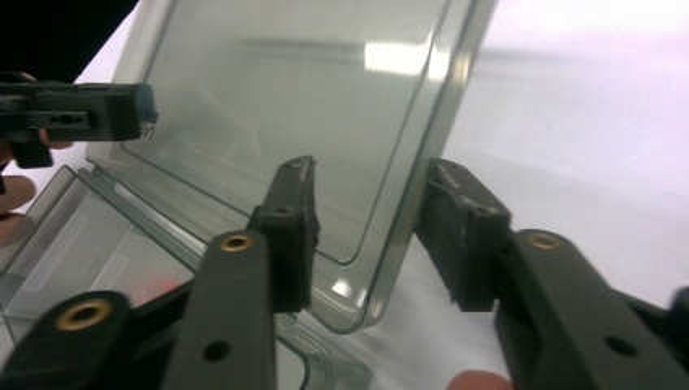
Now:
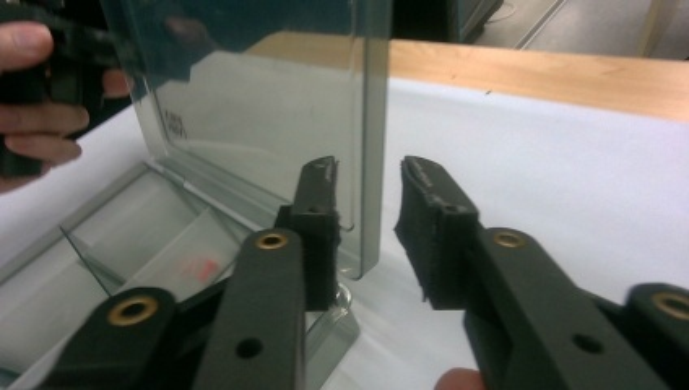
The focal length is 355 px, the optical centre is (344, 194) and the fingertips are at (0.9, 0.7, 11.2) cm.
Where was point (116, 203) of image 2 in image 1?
[48, 228]
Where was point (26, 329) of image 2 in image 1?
out of view
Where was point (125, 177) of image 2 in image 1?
[50, 192]
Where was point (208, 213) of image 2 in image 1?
[153, 231]
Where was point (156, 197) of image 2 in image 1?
[88, 213]
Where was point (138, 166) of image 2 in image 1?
[62, 172]
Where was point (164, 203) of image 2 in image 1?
[97, 220]
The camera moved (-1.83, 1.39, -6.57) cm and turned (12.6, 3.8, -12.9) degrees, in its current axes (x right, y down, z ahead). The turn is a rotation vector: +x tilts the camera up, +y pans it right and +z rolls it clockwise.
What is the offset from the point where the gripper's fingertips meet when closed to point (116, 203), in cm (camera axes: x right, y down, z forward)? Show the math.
Same point in image 1: (48, 228)
Lens distortion: small
Corrected for the turn = (48, 228) rotated by (-12.6, -3.8, 12.9) degrees = (-12, 236)
Parallax in x = -12 - 116 = -128 px
Pixels from centre = -12 - 344 = -356 px
Depth = (focal length · move right - pixels from centre · move ahead) / parallax = (355 · (-1.83) - (-356) · (-6.57)) / (-128) = (-649.65 - 2338.92) / (-128) = -2988.57 / (-128) = 23.3 cm
Right of the camera ≈ -15.1 cm
Down from the camera ≈ 0.6 cm
From the fingertips = (right, down, depth) - fingertips = (-15.1, 0.6, 23.3) - (0.9, 0.7, 11.2) = (-16.0, -0.1, 12.1) cm
Between the fingers? no
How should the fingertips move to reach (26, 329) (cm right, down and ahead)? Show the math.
Same point in image 1: out of view, so can't triangulate
Depth ≈ 18.7 cm
Right of the camera ≈ -16.9 cm
Down from the camera ≈ 7.2 cm
From the fingertips = (right, down, depth) - fingertips = (-16.9, 7.2, 18.7) - (0.9, 0.7, 11.2) = (-17.8, 6.5, 7.5) cm
Between the fingers? no
